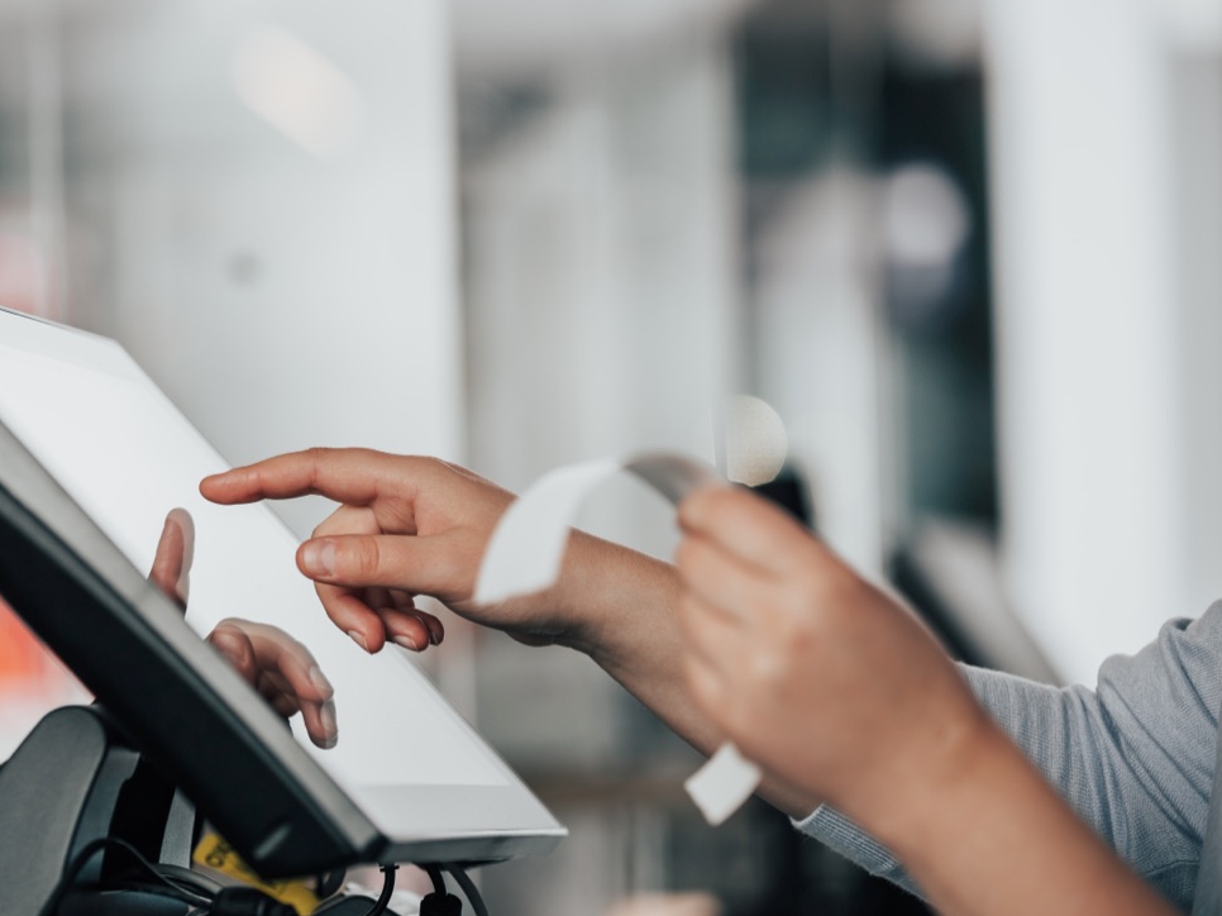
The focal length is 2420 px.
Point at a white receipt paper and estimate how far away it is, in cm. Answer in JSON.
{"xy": [545, 554], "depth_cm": 74.8}
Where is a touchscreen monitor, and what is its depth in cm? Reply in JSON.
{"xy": [87, 550], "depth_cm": 78.8}
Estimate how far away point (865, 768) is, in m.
0.74
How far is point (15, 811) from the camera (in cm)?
84.7
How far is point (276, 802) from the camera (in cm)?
79.0
